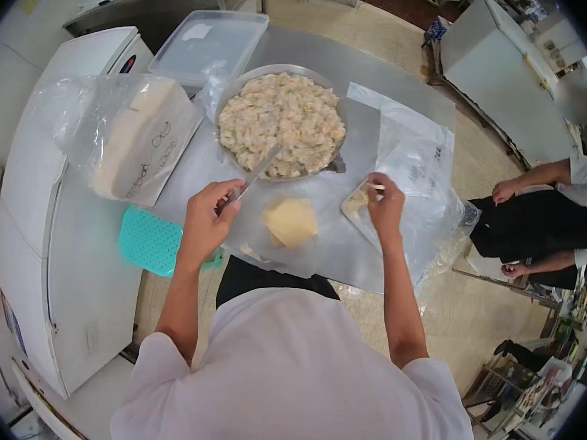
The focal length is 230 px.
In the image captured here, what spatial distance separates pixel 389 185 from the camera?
406mm

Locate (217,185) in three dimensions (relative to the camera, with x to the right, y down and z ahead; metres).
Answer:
(-0.110, -0.050, 0.311)

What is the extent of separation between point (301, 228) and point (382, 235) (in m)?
0.174

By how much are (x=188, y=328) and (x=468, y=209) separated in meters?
0.768

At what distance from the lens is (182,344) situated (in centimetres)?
32.0

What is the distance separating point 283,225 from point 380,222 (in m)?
0.198

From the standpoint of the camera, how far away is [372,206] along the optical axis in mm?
423

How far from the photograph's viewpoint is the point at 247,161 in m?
0.453

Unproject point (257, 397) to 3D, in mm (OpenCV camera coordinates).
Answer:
(-33, 171, 165)

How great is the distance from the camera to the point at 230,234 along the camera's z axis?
0.519 meters

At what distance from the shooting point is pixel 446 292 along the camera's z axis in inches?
61.14

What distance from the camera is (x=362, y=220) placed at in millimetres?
522

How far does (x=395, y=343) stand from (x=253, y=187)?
1.529 ft

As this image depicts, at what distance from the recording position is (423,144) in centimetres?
57.3

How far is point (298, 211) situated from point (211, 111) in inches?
12.66

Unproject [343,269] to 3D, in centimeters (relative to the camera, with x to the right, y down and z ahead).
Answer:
(13.3, 13.3, 58.4)

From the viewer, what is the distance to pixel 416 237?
0.559 m
